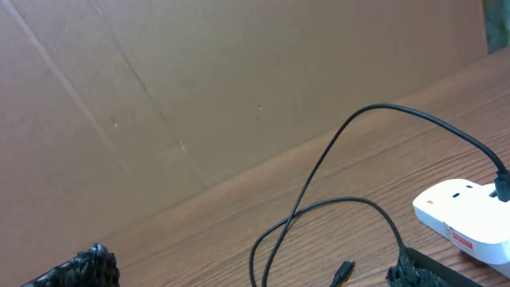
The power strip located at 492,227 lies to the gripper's right.
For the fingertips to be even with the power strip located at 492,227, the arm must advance 10.6cm.
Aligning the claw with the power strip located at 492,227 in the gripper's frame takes 18.1cm right and 7.0cm down.
